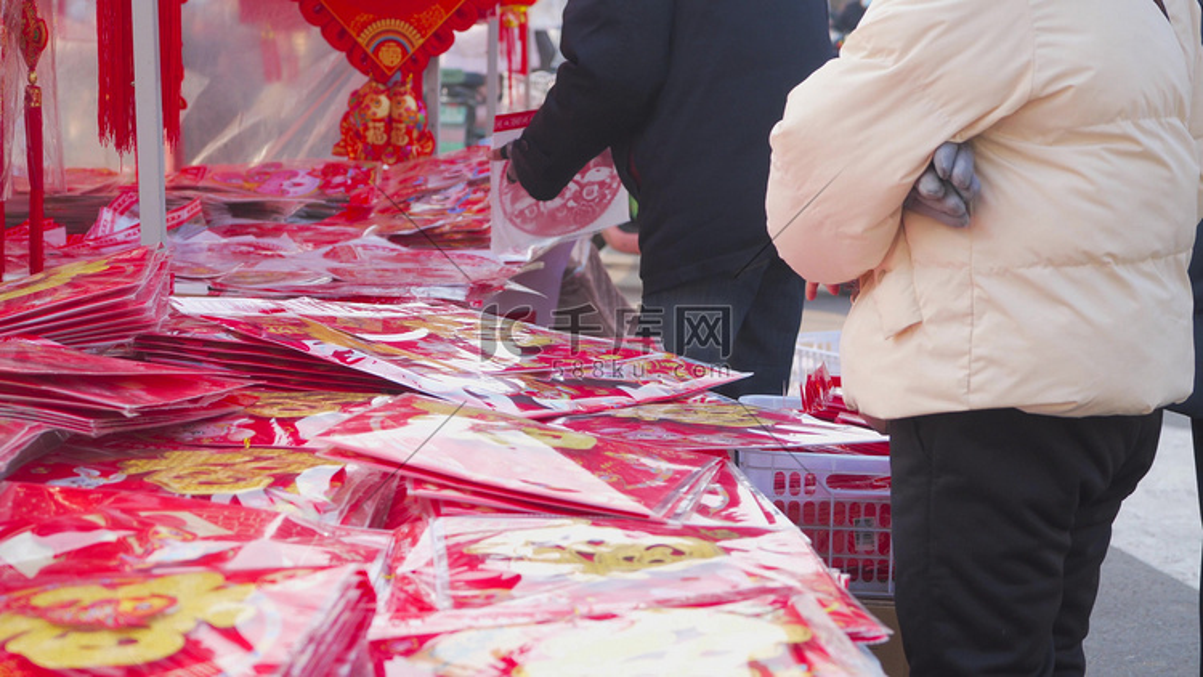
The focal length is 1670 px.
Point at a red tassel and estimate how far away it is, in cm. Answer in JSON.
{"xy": [34, 177], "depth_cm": 243.1}
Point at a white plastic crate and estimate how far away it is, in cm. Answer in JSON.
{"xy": [833, 509], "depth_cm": 189.2}
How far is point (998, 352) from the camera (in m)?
1.753
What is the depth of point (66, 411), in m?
1.587
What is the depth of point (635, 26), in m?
2.503
